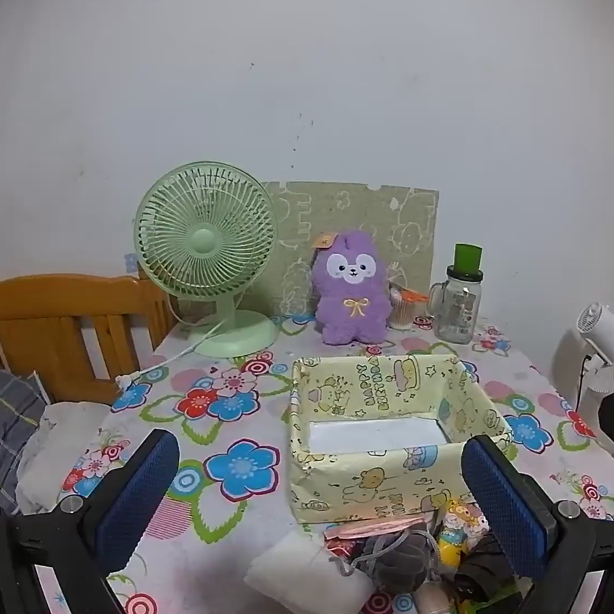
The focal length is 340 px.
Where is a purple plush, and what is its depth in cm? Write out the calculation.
Pixel: (347, 271)
Edges: (318, 291), (387, 285)
Span in pixels = sqrt((387 - 318)^2 + (291 - 285)^2) = 69 px
Physical span ≈ 12.8 cm
Depth = focal length * physical span / span in pixels = 340 * 12.8 / 69 = 63.1 cm
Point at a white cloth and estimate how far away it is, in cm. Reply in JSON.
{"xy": [294, 572], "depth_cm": 20.7}
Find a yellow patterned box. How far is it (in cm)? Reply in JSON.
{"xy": [374, 483], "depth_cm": 24.8}
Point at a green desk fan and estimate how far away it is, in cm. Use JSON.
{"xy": [206, 222], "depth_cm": 43.0}
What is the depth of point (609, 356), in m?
0.60
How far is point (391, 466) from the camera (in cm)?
24.2
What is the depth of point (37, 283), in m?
0.63
